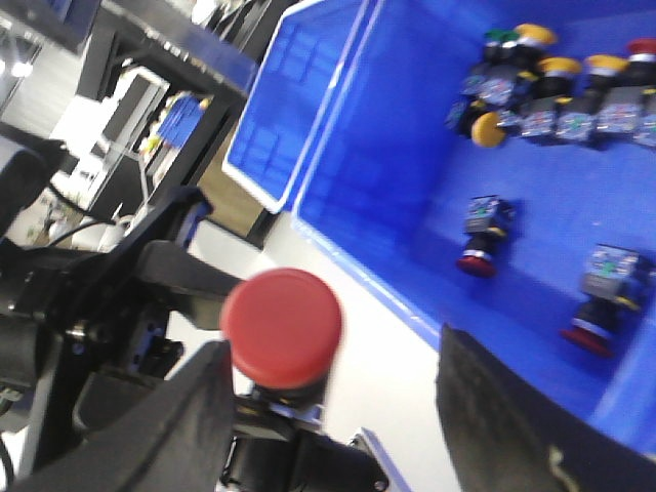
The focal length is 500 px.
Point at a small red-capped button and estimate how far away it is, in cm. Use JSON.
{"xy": [473, 265], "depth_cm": 48.8}
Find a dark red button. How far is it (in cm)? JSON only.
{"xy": [281, 317], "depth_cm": 15.6}
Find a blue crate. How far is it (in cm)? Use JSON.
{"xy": [391, 183], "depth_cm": 60.3}
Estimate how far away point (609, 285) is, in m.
0.364
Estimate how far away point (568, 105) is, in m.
0.454
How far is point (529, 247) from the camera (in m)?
0.475
